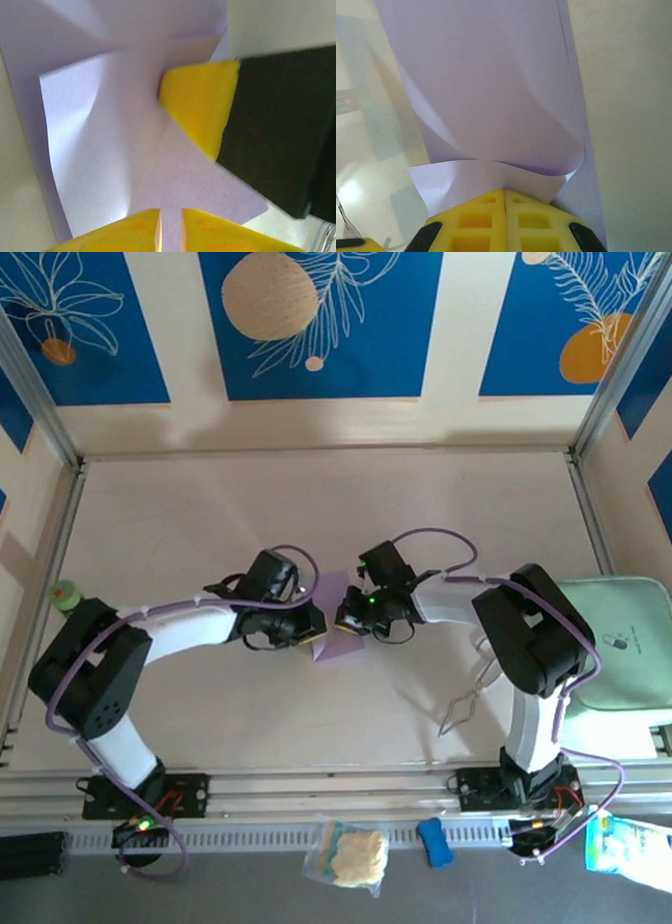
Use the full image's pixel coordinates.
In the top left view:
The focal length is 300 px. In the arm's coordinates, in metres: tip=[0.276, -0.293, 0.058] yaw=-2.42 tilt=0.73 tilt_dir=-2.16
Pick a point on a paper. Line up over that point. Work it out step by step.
Paper: pixel (111, 119)
Going straight down, the gripper lands at: (105, 177)
Offset right in the image ≈ 0.003 m
Offset up in the image ≈ 0.024 m
Image right, in the arm's axes = (cos(yaw), sin(yaw)) = (cos(-2.42), sin(-2.42)) = (-0.751, -0.661)
Image up, in the arm's axes = (-sin(yaw), cos(yaw)) = (0.661, -0.751)
Move = offset right * image right + offset up * image up = 0.003 * (-0.751, -0.661) + 0.024 * (0.661, -0.751) = (0.014, -0.020) m
Target = tip + move = (0.276, -0.293) + (0.014, -0.020) = (0.290, -0.313) m
Distance to move = sqrt(0.014^2 + (-0.020)^2) = 0.024 m
Lined up to begin with (within 0.02 m)? 0.024 >= 0.02, so no
